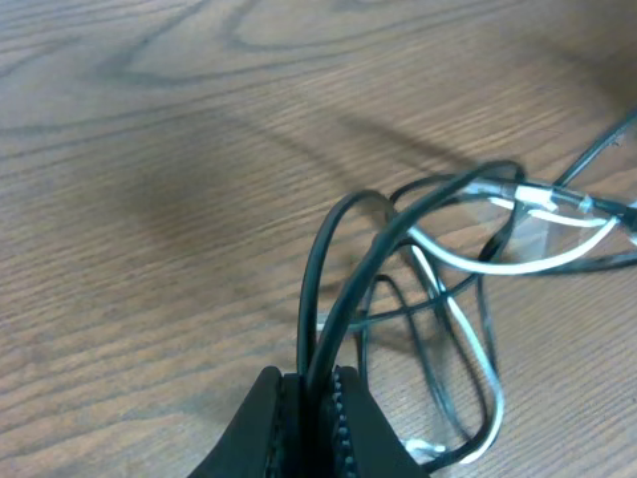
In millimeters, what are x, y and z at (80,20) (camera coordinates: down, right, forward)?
(-169, -185, 328)

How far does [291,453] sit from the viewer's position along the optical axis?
7.7cm

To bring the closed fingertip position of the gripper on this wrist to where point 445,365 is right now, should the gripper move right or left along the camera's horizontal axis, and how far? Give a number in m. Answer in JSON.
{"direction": "right", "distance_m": 0.089}

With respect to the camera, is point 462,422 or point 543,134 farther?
point 543,134

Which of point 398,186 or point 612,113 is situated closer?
point 398,186

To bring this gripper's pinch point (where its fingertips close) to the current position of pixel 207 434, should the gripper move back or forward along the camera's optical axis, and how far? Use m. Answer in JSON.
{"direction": "forward", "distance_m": 0.168}

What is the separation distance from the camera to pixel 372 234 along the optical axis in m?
0.313

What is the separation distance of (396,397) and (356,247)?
0.342ft

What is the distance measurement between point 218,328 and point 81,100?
0.641 feet

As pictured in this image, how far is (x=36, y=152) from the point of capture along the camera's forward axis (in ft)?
0.970

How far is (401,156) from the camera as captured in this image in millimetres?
333

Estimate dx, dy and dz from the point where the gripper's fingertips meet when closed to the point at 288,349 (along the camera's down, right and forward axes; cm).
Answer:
(3.9, -1.7, 18.8)

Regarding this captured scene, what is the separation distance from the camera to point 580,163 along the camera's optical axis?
353mm

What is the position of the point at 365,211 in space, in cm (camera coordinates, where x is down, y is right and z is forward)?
(-2.0, 3.4, 31.7)

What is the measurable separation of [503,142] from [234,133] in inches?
8.42

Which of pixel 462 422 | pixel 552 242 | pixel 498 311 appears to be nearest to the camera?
pixel 462 422

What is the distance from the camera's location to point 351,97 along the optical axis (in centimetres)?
34.1

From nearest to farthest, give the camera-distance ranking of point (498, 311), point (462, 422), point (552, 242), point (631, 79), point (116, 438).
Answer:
point (116, 438), point (462, 422), point (498, 311), point (552, 242), point (631, 79)

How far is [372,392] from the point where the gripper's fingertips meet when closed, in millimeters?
203

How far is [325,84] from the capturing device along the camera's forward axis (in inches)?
13.43

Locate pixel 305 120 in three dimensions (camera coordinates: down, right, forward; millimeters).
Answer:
(-91, -10, 330)

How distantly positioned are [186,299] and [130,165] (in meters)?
0.105

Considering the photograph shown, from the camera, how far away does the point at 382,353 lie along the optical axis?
0.954ft

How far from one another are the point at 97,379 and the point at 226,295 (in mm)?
93

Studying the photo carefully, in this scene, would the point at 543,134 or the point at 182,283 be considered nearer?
the point at 182,283

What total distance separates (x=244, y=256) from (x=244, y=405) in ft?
0.739

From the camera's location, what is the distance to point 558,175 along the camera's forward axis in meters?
0.347
